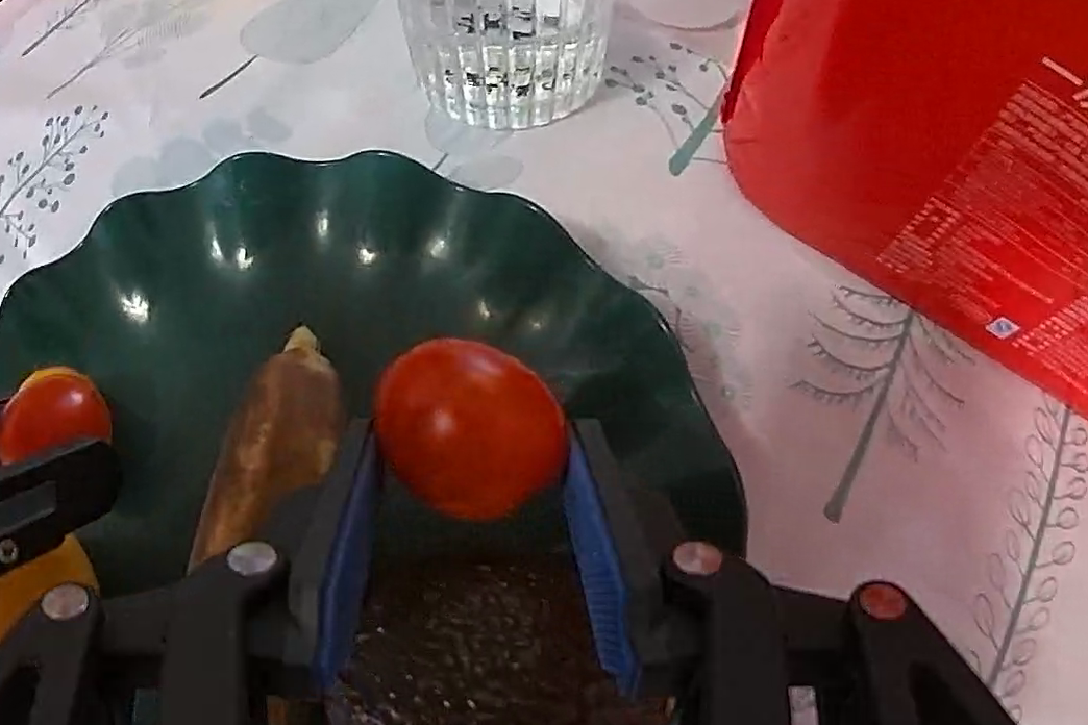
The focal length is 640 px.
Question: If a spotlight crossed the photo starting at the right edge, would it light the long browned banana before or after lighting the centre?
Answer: after

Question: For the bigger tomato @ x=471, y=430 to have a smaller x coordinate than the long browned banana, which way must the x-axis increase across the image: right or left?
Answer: left

